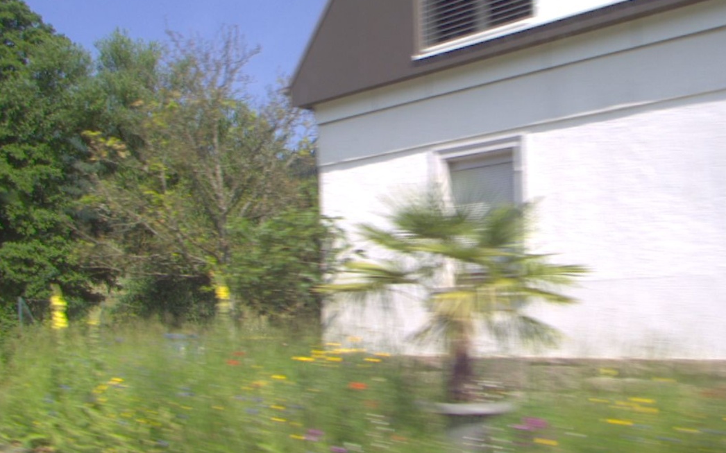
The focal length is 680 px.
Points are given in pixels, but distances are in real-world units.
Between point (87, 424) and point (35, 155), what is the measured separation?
1658 inches

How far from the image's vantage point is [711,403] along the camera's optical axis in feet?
13.5

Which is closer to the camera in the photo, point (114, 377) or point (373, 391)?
point (373, 391)

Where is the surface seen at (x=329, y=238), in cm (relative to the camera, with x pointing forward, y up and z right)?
(921, -17, -43)

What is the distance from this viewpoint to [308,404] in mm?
4993

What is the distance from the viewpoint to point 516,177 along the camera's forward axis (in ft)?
26.6

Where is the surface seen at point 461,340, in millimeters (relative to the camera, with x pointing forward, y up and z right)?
(5202, -857, 773)

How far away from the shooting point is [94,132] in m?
16.2

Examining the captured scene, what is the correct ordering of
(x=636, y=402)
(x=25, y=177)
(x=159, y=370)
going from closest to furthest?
1. (x=636, y=402)
2. (x=159, y=370)
3. (x=25, y=177)

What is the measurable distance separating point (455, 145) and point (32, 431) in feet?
17.8

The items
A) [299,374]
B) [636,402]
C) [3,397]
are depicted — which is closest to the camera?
[636,402]

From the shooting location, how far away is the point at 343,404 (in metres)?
4.86

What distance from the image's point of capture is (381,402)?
488cm

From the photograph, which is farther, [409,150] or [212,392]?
[409,150]

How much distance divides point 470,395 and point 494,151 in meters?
3.89

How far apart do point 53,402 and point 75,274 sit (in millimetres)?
39739

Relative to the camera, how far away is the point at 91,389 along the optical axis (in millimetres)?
6197

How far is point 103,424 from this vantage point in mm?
5846

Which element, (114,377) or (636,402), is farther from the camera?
(114,377)

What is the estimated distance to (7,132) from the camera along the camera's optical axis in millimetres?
41260

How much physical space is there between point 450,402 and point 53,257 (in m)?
49.1

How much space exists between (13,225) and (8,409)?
4024 centimetres

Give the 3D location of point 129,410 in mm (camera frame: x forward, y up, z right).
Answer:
(5476, -1402, -1831)
